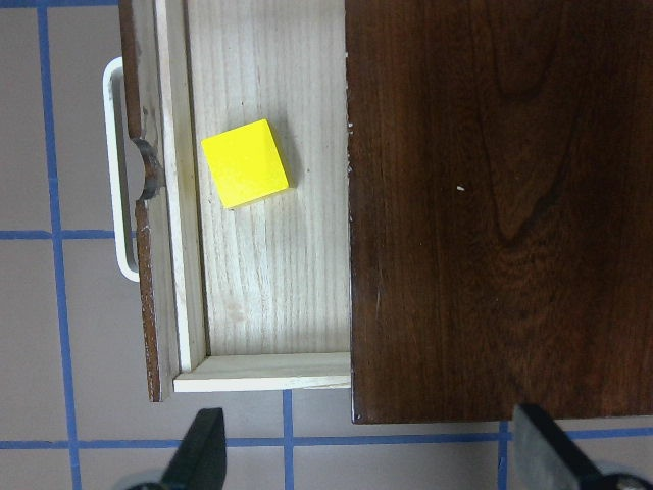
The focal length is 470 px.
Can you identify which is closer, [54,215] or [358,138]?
[358,138]

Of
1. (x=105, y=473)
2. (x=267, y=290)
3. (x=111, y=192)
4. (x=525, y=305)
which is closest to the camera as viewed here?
(x=525, y=305)

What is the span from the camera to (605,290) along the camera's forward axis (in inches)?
11.89

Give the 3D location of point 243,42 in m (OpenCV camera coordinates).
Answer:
(-0.067, -0.158, 0.366)

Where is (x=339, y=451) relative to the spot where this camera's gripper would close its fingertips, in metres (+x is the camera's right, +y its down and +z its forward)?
(-0.001, 0.176, 0.380)

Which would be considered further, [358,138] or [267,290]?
[267,290]

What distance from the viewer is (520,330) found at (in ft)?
1.00

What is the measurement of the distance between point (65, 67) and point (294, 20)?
27.7cm

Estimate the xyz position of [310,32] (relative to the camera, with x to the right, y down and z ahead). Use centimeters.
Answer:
(-1.4, -16.6, 36.5)

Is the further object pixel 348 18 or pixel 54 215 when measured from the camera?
pixel 54 215

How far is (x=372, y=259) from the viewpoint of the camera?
0.30 meters

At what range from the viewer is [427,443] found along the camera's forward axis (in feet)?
1.77

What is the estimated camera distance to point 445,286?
0.984 feet

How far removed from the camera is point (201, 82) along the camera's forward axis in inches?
14.58

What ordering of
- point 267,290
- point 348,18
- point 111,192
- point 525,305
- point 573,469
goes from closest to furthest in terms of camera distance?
point 573,469, point 348,18, point 525,305, point 267,290, point 111,192

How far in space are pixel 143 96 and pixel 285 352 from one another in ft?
0.72

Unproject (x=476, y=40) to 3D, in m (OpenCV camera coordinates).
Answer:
(0.088, -0.123, 0.282)

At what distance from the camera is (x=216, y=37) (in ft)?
1.20

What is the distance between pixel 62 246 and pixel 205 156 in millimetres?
254

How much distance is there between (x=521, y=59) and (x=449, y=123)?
56mm

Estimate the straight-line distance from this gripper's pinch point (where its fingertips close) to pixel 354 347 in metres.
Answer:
0.14

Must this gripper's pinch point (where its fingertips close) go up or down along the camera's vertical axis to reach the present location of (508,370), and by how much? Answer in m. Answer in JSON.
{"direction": "down", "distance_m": 0.023}

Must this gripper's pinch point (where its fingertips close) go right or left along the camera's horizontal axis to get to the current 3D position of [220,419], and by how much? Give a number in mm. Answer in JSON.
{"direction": "left", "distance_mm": 45}

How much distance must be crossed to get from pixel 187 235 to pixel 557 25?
28.6cm

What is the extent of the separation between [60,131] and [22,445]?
0.36 meters

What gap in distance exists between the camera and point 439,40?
0.925 ft

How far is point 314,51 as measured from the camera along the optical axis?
366 millimetres
